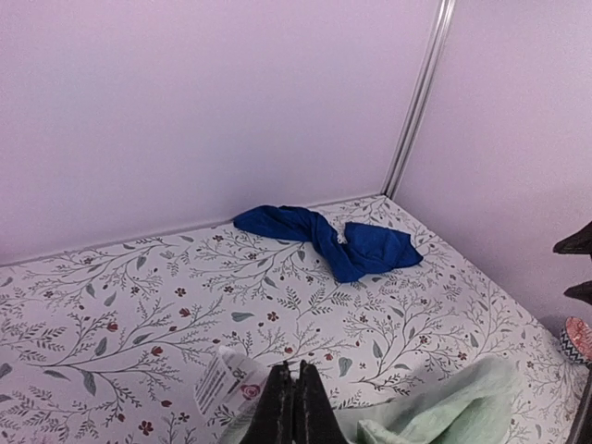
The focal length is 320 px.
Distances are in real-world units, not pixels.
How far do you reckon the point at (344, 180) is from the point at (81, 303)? 62.7 cm.
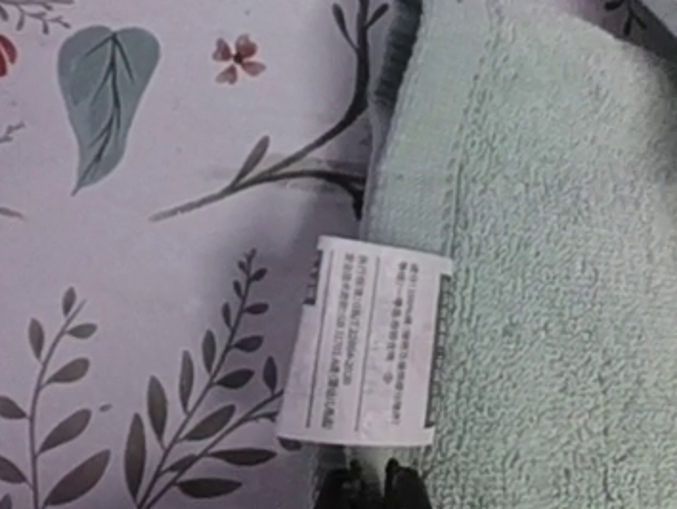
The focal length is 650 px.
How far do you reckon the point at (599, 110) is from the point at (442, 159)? 4.0 cm.
